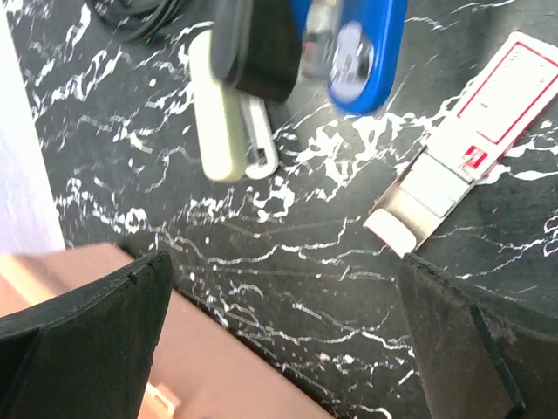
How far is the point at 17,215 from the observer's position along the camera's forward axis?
20.02 inches

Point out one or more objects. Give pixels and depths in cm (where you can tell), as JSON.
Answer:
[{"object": "box", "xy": [506, 92], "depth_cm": 17.7}, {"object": "stapler", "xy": [357, 52]}, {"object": "cream bar", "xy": [218, 122], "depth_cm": 25.3}]

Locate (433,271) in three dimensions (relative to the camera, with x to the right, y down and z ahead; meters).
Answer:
(0.049, 0.019, 0.117)

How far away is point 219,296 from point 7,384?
0.993 feet

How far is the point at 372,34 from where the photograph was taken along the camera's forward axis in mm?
148

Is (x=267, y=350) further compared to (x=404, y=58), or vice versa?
(x=267, y=350)

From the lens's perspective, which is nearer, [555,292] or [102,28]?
[555,292]

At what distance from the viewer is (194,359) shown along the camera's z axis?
0.30m

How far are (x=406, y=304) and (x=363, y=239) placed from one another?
0.13m

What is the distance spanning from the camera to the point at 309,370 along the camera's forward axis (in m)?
0.31

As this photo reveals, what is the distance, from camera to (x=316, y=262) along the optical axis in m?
0.29

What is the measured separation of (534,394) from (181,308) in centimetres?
33.4

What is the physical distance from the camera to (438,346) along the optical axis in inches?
4.23

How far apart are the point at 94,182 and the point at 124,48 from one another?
0.16m

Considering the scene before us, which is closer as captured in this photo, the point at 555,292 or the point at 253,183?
the point at 555,292

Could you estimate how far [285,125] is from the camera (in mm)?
280

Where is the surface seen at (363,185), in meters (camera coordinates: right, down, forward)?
(0.057, -0.016, 0.255)

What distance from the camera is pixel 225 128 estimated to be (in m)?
0.25
